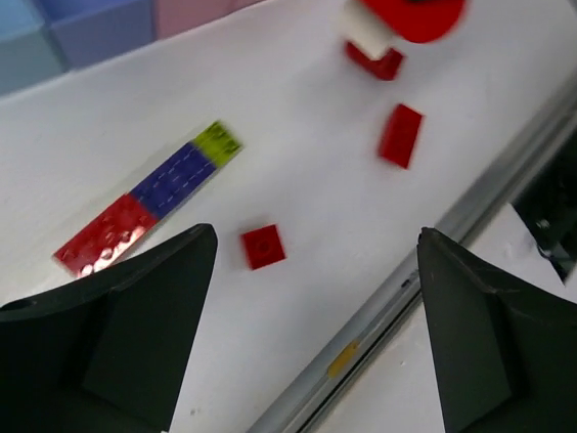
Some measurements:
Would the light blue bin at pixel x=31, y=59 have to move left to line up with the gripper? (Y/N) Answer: N
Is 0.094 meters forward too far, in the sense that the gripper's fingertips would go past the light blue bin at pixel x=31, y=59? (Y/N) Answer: N
